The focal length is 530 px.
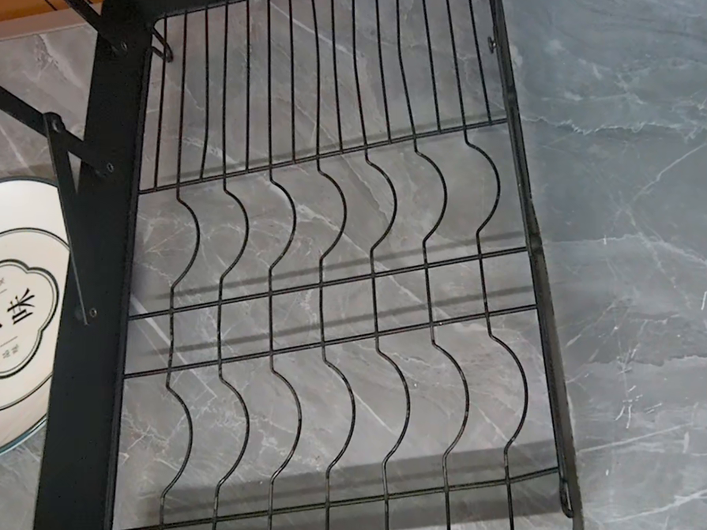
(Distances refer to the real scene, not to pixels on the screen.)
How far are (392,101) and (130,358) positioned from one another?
259 millimetres

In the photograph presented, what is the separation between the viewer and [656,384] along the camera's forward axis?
29.4 centimetres

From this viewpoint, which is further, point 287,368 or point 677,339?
point 287,368

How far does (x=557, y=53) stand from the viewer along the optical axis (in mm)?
388

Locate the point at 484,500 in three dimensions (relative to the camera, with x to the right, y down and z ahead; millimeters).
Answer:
(80, 133, 308)

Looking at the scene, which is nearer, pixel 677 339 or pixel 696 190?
pixel 677 339

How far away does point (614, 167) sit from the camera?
345 millimetres

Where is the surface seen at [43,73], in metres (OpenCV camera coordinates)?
(-0.265, -0.157, 0.548)

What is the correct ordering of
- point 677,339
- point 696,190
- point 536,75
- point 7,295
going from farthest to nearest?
1. point 7,295
2. point 536,75
3. point 696,190
4. point 677,339

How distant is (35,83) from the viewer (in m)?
0.546

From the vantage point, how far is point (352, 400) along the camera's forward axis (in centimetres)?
35.3

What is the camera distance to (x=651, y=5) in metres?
0.375

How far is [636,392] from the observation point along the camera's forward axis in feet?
0.974

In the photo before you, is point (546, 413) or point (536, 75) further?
point (536, 75)

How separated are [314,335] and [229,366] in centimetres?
6.4

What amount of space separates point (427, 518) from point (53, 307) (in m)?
0.318

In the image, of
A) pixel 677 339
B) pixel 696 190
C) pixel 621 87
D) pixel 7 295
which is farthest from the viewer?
pixel 7 295

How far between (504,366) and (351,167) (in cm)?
18.0

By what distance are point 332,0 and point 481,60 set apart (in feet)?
0.436

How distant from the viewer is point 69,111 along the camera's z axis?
0.523m

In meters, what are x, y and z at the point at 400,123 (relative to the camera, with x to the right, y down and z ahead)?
(0.038, -0.098, 0.404)

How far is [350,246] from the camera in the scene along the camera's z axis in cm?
38.9

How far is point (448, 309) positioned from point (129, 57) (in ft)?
0.983
